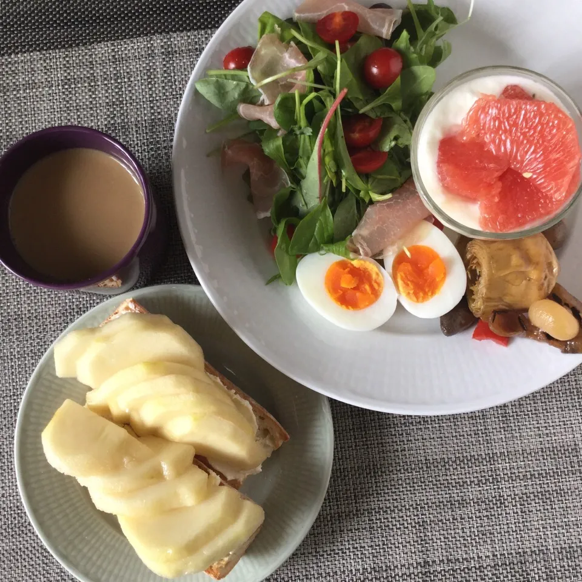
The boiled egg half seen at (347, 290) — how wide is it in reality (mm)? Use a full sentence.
The real width of the boiled egg half seen at (347, 290) is roughly 39 millimeters.
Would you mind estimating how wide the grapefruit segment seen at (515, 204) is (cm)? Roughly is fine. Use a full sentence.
The width across the grapefruit segment seen at (515, 204) works out to 3 centimeters.
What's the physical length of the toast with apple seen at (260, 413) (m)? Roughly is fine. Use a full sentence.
The real-world length of the toast with apple seen at (260, 413) comes to approximately 0.12 meters.
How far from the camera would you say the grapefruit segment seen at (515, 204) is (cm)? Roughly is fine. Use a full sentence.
The grapefruit segment seen at (515, 204) has a depth from the camera of 41 centimeters.
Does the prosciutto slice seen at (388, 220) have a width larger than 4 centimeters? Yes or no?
no
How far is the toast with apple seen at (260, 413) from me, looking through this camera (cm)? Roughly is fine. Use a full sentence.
The toast with apple seen at (260, 413) is at a depth of 43 centimeters.
